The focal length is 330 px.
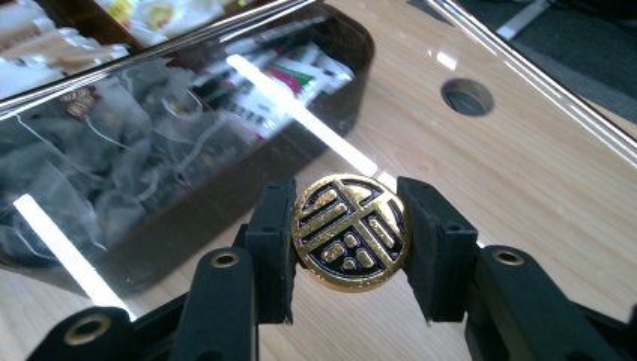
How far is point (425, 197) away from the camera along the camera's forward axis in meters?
0.09

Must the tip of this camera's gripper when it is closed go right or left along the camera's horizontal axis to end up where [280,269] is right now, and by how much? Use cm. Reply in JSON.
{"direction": "left", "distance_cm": 1.7}

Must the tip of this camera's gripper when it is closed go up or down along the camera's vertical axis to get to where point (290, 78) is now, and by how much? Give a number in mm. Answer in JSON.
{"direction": "up", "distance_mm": 78}

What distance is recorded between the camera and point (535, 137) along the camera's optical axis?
282 millimetres

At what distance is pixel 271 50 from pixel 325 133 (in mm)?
75

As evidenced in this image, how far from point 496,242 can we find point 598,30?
74.00 inches

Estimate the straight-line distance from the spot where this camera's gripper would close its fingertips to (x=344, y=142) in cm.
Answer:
16.0

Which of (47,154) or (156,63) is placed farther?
(156,63)

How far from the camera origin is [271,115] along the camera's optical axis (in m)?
0.22

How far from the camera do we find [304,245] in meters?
0.09

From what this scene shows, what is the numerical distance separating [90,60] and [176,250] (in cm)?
14.5

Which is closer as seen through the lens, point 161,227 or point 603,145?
point 161,227

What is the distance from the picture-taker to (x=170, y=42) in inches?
9.48

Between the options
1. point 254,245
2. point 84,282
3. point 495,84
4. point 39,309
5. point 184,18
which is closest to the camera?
point 254,245

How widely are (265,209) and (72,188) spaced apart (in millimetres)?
143

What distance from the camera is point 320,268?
83mm

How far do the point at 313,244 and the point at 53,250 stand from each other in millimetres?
142

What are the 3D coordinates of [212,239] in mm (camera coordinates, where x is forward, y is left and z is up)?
(216, 70, -39)

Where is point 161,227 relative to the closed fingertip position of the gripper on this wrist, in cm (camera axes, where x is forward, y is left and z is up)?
(5.3, 8.8, -1.8)

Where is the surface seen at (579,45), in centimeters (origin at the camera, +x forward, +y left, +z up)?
(143.5, -115.6, 59.5)

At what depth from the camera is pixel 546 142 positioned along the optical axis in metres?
0.28

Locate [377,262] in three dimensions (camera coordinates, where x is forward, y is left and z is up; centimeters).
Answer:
(8.3, -1.5, -2.1)

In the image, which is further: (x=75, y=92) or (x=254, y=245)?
(x=75, y=92)

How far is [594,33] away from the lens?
1486 millimetres

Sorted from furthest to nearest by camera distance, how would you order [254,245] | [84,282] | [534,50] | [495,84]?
[534,50] > [495,84] > [84,282] > [254,245]

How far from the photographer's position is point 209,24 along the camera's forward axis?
0.25 meters

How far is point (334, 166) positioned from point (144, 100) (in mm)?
137
